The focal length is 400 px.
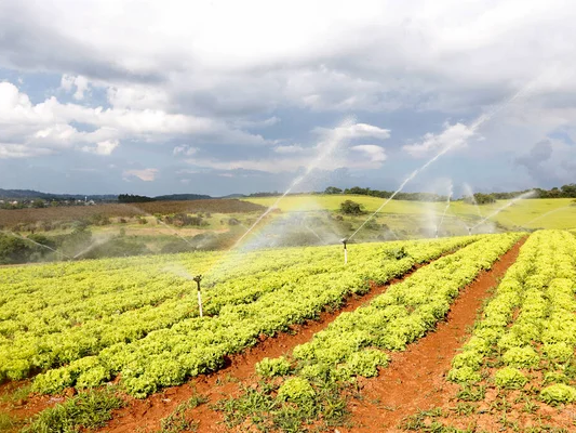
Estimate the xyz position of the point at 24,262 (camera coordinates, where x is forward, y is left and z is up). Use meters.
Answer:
(39.99, 26.51, -4.63)

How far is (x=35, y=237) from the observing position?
44.2 m

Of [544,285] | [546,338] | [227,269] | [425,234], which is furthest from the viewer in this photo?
[425,234]

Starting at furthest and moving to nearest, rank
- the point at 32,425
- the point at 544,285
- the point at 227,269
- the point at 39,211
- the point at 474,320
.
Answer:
the point at 39,211, the point at 227,269, the point at 544,285, the point at 474,320, the point at 32,425

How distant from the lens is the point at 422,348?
564 inches

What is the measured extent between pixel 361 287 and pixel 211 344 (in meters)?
10.2

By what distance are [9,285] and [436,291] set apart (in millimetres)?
25557

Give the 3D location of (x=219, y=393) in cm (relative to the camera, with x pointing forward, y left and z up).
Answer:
(1117, 191, -496)

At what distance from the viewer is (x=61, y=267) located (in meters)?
31.8

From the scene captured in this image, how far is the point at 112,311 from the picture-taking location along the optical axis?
19183 millimetres

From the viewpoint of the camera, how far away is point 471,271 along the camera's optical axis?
23.9 metres

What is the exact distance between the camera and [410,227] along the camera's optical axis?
3011 inches

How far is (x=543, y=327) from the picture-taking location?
14.8 m

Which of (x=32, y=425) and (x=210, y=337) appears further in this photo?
(x=210, y=337)

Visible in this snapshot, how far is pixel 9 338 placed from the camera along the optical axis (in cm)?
1612

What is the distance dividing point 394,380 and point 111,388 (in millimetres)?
8289

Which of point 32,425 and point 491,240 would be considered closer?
point 32,425

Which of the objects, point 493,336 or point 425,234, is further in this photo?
point 425,234

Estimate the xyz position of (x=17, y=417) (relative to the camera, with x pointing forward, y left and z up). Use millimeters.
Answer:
(10080, 6848, -5086)

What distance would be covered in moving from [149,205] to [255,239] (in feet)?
63.5

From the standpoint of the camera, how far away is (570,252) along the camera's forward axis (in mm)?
32999

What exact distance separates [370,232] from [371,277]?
1983 inches

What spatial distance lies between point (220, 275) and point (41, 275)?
14.0 metres
